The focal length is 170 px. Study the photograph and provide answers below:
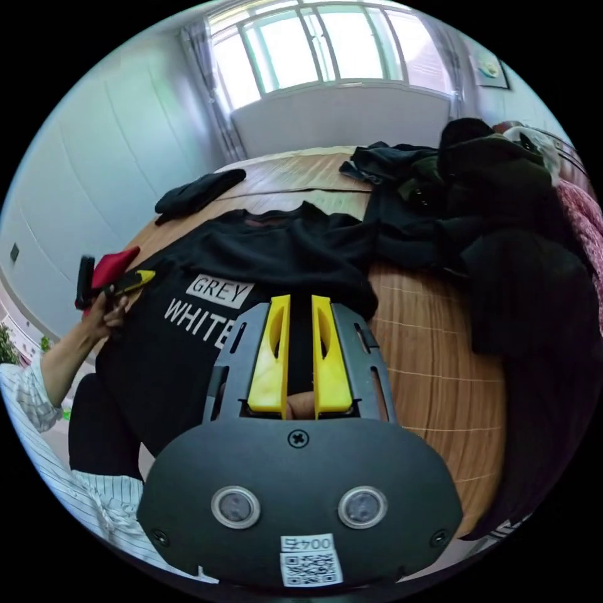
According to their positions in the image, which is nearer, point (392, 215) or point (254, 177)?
point (392, 215)

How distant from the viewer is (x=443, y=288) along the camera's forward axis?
0.26 metres

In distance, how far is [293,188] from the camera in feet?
1.92

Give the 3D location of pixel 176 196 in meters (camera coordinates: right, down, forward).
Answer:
(-0.697, -0.610, 0.710)

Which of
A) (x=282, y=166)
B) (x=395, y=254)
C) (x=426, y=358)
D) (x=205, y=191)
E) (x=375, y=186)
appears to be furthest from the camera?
(x=282, y=166)

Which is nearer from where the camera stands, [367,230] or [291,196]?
[367,230]

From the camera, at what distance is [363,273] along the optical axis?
30.5 cm

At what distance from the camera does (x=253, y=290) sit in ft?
1.05

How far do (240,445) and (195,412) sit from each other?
0.812ft

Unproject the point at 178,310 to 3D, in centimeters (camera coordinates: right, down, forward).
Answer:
(-27.4, 0.9, 33.5)

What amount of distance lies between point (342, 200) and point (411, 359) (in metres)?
0.48

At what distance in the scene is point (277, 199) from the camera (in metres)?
0.55

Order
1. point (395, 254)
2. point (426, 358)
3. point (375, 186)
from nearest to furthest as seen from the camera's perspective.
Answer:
point (426, 358) → point (395, 254) → point (375, 186)

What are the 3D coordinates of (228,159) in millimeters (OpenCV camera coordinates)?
(-1017, -2060, 1819)

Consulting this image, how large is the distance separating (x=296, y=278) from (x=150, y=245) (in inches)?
33.85

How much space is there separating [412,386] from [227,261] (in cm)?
43.1

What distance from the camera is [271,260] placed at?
0.35 meters

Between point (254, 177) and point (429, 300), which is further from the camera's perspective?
point (254, 177)

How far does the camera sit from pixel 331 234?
346 millimetres

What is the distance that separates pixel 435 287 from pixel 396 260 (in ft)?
0.29

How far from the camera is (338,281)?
26.2cm

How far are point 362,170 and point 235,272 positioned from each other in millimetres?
562

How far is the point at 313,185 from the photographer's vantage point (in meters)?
0.57
